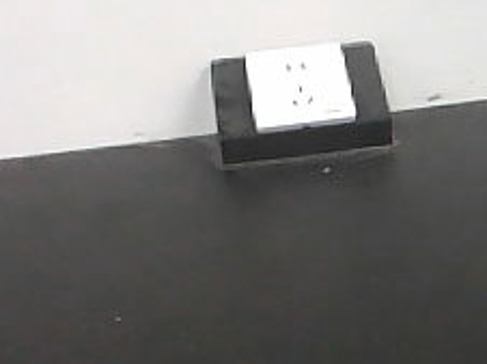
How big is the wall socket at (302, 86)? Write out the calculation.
Real span ≈ 8.6 cm
Opposite edges: (250, 93), (351, 80)
Span in pixels = √((351 − 250)² + (93 − 80)²) = 102 px
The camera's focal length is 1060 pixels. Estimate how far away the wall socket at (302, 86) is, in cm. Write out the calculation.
Distance from the camera = focal length × real span ÷ span in pixels = 1060 × 8.6 ÷ 102 = 89.4 cm
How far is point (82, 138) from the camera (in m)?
0.960
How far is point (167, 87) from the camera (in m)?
0.947
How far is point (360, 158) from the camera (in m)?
0.870
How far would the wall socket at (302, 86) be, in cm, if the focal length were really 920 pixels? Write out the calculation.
Distance from the camera = focal length × real span ÷ span in pixels = 920 × 8.6 ÷ 102 = 77.6 cm
